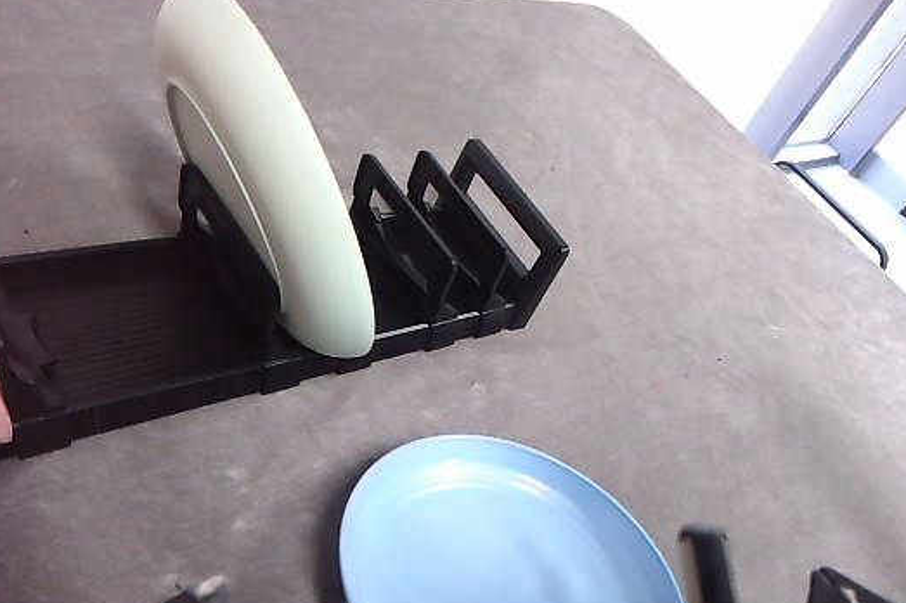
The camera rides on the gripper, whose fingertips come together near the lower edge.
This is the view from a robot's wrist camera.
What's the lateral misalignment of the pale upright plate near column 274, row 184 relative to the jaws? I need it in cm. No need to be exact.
left: 11 cm
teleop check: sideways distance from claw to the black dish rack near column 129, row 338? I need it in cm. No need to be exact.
left: 22 cm
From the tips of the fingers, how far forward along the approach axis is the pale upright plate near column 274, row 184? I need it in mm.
241 mm
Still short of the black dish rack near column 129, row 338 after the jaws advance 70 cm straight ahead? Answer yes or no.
no
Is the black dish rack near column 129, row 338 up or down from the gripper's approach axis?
down
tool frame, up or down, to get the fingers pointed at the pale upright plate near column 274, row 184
up
